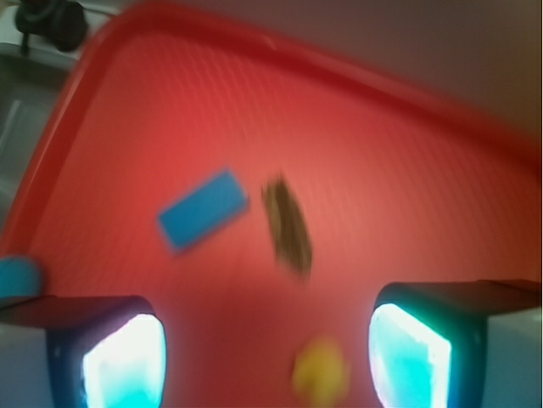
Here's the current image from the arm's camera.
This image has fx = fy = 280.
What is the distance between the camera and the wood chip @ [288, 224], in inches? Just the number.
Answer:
7.7
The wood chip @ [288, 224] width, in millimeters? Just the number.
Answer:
25
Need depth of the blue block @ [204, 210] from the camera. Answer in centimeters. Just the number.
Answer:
19.3
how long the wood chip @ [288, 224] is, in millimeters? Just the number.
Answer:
68
